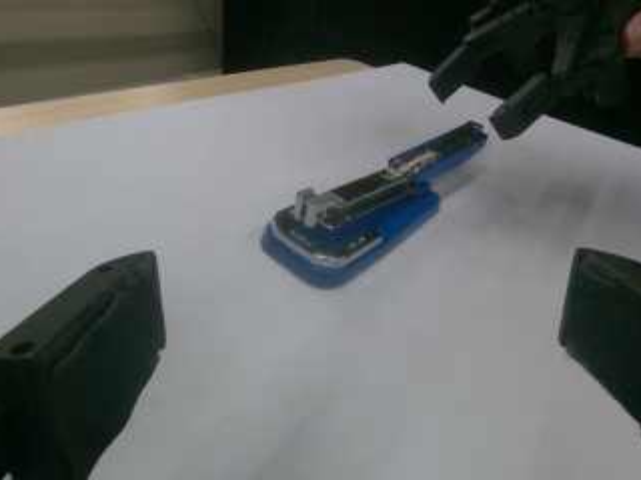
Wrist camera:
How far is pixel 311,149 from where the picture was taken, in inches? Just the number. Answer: 14.2
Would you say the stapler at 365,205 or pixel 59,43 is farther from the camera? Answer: pixel 59,43
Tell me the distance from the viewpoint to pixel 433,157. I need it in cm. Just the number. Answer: 31.1
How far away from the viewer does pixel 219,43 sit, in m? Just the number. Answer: 1.619
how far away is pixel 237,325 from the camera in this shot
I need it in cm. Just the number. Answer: 20.2
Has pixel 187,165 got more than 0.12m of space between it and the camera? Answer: yes
